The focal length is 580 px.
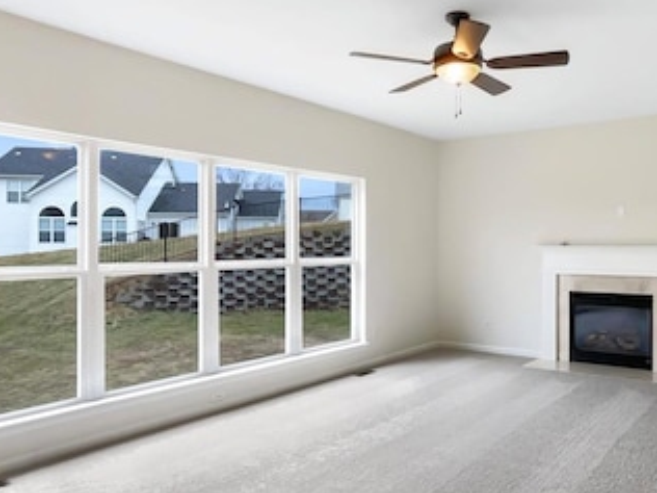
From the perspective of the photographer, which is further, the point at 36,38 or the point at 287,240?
the point at 287,240

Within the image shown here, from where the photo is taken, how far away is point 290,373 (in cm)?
568

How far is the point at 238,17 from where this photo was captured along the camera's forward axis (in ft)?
12.0

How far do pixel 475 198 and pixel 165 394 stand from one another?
13.7 ft

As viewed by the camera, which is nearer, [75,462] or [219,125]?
[75,462]

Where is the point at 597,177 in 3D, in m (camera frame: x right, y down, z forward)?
(3.00, -0.76, 6.03)

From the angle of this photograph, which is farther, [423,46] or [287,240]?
[287,240]

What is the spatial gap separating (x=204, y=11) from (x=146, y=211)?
1793mm

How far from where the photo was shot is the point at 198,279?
5168 mm

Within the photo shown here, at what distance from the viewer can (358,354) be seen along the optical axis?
21.0ft

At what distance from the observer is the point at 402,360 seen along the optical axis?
664 centimetres

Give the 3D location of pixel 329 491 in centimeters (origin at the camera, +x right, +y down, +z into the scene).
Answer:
(4, 134, 334)

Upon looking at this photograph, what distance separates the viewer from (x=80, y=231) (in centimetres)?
445

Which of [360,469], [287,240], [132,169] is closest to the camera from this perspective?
[360,469]

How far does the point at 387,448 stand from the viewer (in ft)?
12.9

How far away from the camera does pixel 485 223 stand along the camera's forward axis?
7.00 meters

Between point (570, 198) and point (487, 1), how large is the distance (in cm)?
374

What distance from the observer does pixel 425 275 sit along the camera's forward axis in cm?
728

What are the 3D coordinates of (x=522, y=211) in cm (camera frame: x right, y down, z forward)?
(234, -42, 666)

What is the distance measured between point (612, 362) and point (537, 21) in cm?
411

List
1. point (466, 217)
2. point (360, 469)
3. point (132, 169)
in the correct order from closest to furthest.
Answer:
point (360, 469) < point (132, 169) < point (466, 217)

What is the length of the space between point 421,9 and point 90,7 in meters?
1.93

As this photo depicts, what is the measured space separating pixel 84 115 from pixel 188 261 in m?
1.38
